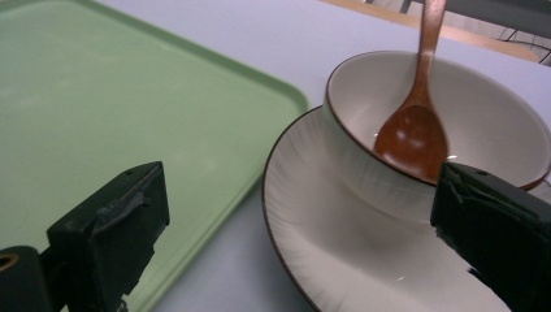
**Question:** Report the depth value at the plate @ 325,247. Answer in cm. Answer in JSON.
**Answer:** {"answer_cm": 16.4}

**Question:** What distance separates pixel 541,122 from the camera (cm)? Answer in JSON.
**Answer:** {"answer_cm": 15.0}

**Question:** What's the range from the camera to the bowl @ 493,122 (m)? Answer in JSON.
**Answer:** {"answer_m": 0.172}

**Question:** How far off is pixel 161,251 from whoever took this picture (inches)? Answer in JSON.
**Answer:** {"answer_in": 6.4}

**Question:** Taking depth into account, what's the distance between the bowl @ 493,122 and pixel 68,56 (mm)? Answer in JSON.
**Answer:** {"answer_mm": 364}

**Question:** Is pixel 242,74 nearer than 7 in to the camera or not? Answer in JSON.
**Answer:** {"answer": false}

